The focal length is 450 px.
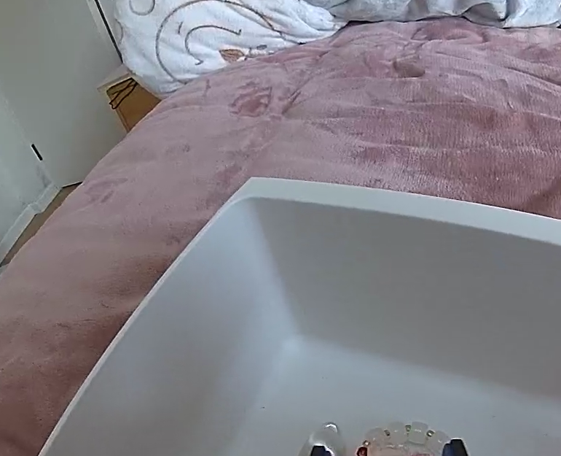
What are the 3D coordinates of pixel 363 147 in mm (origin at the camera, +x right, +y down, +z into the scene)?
(70, -72, 387)

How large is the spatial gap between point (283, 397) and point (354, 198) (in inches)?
4.56

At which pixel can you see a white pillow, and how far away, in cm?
(186, 14), 62.9 cm

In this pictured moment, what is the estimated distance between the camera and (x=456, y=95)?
1.435 feet

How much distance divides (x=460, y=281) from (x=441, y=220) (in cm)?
2.9

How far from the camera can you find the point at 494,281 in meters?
0.153

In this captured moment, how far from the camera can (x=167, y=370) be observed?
168 millimetres

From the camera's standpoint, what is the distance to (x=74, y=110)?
6.067 ft

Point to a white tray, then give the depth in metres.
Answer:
(259,249), 0.209 metres

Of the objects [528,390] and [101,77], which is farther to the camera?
[101,77]

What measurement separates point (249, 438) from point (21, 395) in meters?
0.166

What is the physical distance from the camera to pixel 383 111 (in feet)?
1.435

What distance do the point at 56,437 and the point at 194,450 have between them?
7.8 centimetres

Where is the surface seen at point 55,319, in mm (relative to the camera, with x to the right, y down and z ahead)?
(-169, 55, 297)

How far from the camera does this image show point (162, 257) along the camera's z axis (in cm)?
32.9

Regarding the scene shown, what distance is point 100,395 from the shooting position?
0.139 m

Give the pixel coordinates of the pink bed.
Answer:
(522, 131)

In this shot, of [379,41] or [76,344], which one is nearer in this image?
[76,344]

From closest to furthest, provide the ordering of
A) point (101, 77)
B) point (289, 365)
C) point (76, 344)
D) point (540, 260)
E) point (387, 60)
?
point (540, 260) → point (289, 365) → point (76, 344) → point (387, 60) → point (101, 77)

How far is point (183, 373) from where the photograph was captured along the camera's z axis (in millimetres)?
175
